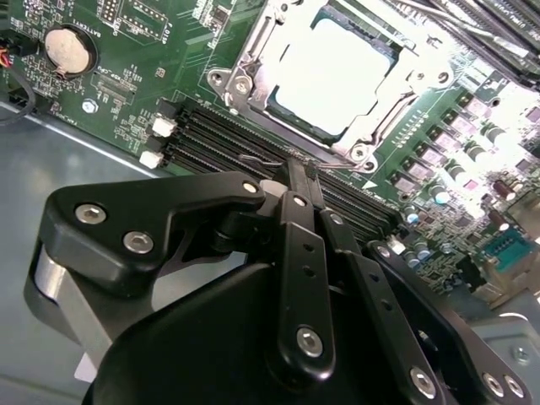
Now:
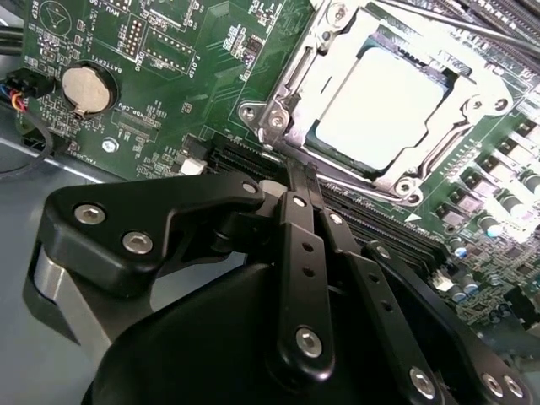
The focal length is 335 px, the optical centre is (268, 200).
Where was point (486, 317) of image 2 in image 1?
[441, 286]
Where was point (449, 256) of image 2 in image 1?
[402, 222]
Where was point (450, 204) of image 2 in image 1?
[402, 172]
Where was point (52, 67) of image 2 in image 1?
[36, 30]
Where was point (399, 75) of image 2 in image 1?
[349, 45]
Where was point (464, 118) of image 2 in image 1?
[410, 89]
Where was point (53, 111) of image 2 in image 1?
[37, 72]
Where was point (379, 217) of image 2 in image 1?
[338, 183]
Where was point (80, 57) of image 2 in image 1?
[62, 21]
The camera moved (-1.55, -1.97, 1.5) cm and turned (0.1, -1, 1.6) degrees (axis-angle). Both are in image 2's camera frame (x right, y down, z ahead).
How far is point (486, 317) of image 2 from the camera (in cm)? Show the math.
Match in image 1: (441, 286)
Lens distortion: small
Without the rotation = (441, 286) rotated by (-0.1, 1, -1.6) degrees = (451, 282)
Parallax in x = 451 - 486 = -35 px
Pixels from centre = 451 - 268 = 183 px
Depth = (focal length * move right - pixels from centre * move ahead) / parallax = (335 * (-1.55) - 183 * 1.5) / (-35) = (-519.25 - 274.5) / (-35) = -793.75 / (-35) = 22.7 cm
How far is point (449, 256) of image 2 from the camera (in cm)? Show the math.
Match in image 1: (402, 222)
Lens distortion: small
Without the rotation = (402, 222) rotated by (-0.1, 1, -1.6) degrees = (409, 219)
Parallax in x = 409 - 449 = -40 px
Pixels from centre = 409 - 268 = 141 px
Depth = (focal length * move right - pixels from centre * move ahead) / parallax = (335 * (-1.55) - 141 * 1.5) / (-40) = (-519.25 - 211.5) / (-40) = -730.75 / (-40) = 18.3 cm
